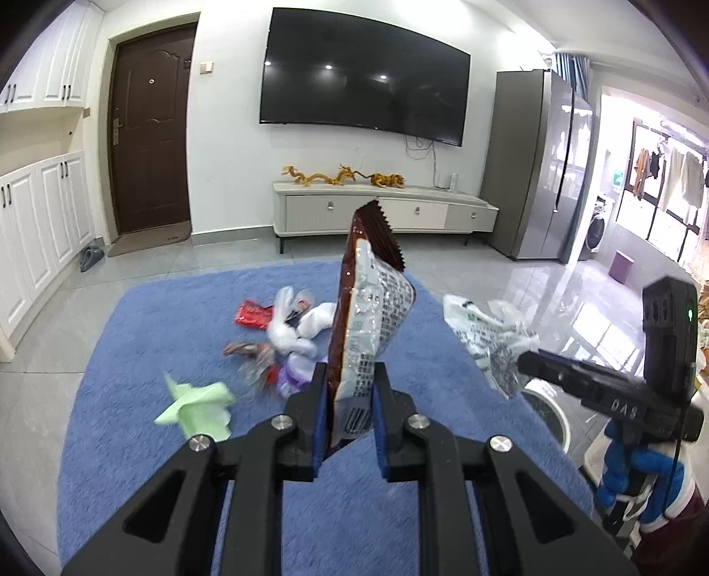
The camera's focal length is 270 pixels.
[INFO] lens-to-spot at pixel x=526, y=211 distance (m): 1.75
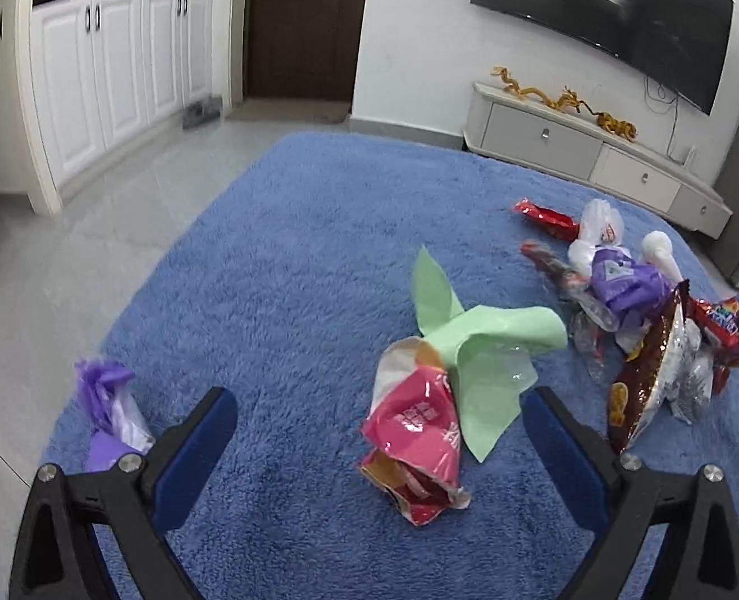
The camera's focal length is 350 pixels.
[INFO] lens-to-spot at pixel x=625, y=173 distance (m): 1.27
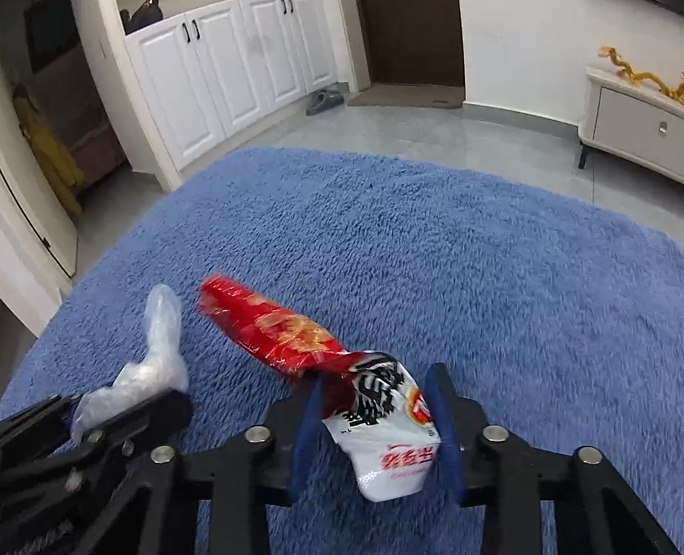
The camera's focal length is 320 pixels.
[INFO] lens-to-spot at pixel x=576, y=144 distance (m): 1.11
